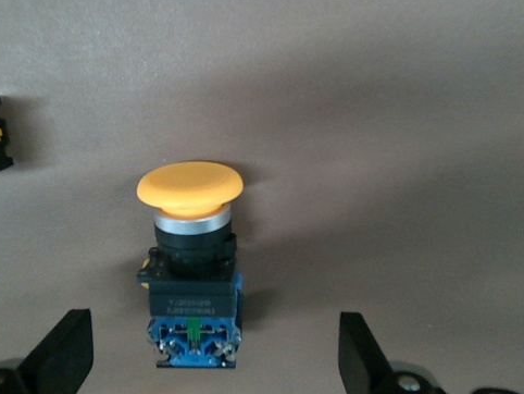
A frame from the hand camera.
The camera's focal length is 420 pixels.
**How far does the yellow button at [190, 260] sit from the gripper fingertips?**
2.9 cm.

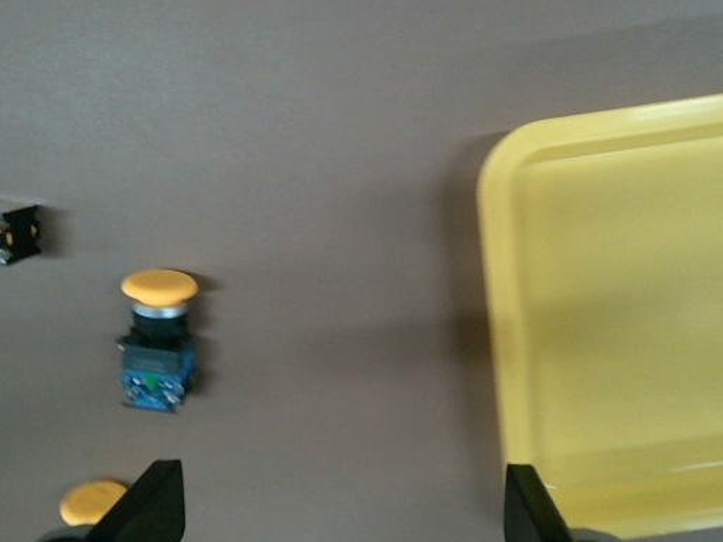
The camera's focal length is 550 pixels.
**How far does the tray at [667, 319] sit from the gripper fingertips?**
25.5 cm.

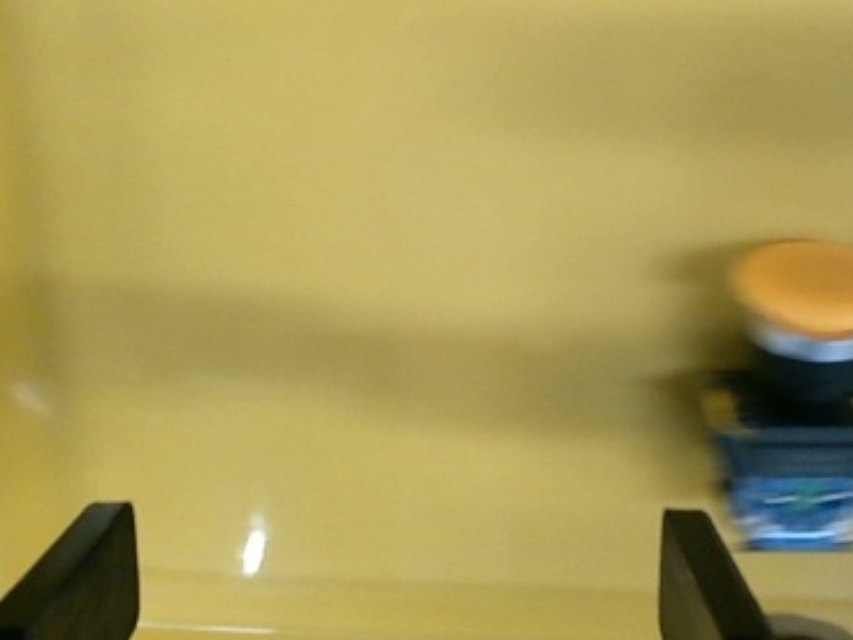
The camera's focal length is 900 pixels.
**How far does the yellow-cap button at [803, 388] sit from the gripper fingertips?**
11.1 cm.

